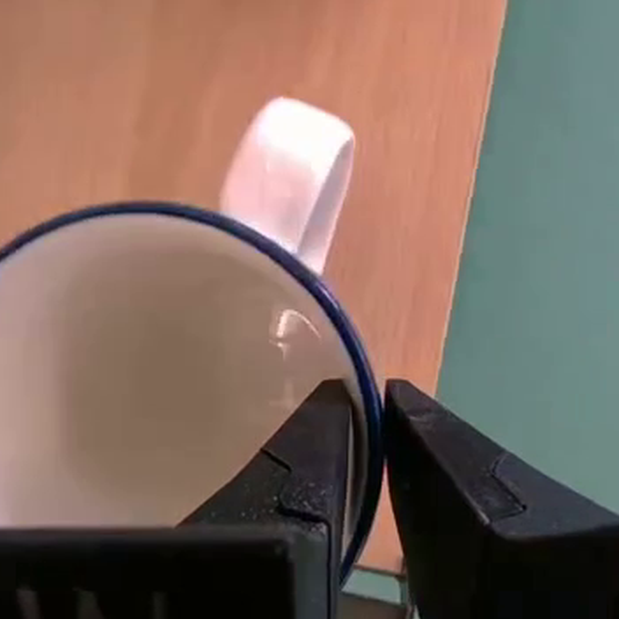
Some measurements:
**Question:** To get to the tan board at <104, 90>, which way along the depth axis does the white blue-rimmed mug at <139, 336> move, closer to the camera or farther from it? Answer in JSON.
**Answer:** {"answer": "farther"}

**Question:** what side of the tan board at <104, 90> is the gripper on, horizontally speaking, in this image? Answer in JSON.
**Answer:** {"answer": "right"}

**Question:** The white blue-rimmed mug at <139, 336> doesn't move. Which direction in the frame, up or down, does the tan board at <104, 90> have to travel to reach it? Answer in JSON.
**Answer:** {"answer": "down"}

